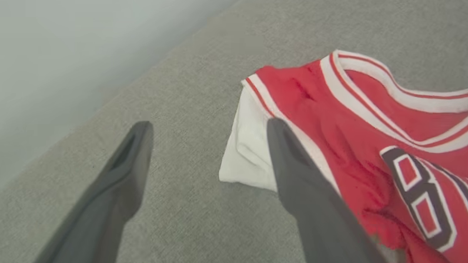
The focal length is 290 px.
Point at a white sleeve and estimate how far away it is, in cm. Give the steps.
Location: (245, 163)
Edges: (247, 184), (261, 106)
Span in pixels = sqrt((261 - 247)^2 + (184 - 106)^2) = 79 px
True span: about 7.0 cm
Depth = focal length * true span / span in pixels = 290 * 7.0 / 79 = 25.7 cm
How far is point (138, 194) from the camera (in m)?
0.084
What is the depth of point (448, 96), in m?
0.251
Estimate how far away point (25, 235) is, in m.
0.237
